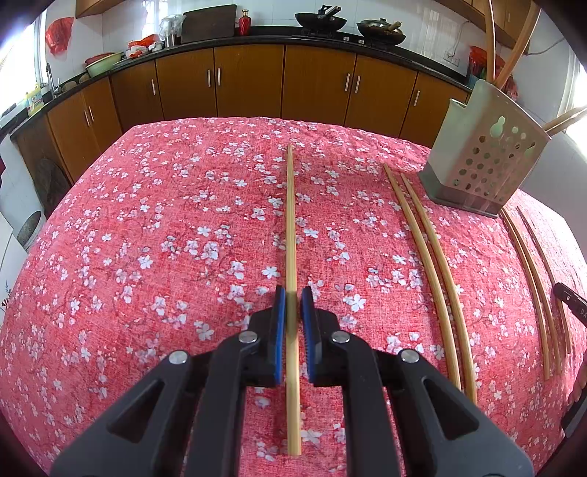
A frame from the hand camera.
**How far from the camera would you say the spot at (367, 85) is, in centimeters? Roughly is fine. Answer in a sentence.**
The distance from the camera to the spot at (367, 85) is 98 centimeters.

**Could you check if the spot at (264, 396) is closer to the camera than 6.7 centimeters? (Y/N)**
N

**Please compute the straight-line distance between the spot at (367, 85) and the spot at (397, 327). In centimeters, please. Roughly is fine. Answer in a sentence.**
The direct distance between the spot at (367, 85) and the spot at (397, 327) works out to 130 centimeters.

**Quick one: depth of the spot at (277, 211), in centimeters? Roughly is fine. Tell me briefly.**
The spot at (277, 211) is at a depth of 17 centimeters.

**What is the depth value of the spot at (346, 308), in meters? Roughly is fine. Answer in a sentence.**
The camera sees the spot at (346, 308) at a depth of 0.13 meters.

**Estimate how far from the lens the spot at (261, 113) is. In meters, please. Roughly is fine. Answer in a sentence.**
The camera is separated from the spot at (261, 113) by 1.14 meters.

